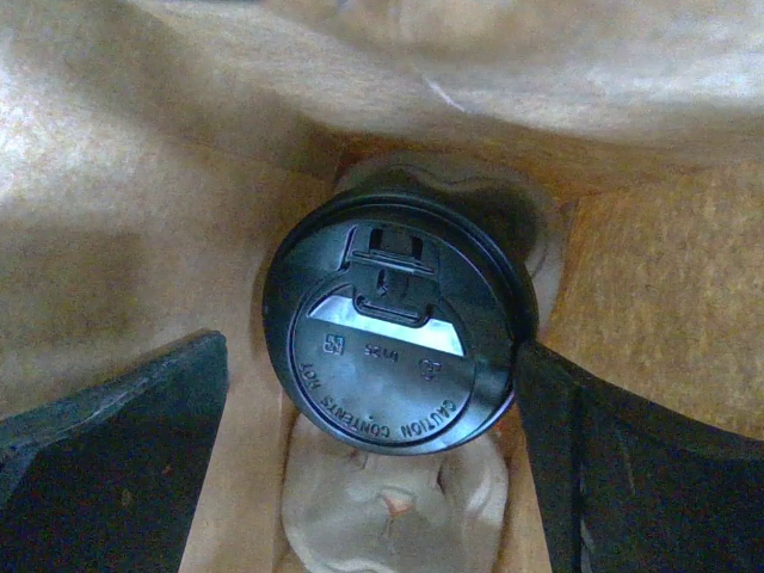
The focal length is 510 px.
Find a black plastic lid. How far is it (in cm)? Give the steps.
Pixel: (400, 309)
Endpoints: (308, 217), (487, 427)
Size in pixels = sqrt((487 - 308)^2 + (427 - 217)^2) = 276 px
Physical size: about 8.5 cm
Distance from the camera = focal length * physical size / size in pixels = 510 * 8.5 / 276 = 15.7 cm
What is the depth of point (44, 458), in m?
0.072
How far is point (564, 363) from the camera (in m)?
0.117
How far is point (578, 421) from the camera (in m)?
0.097
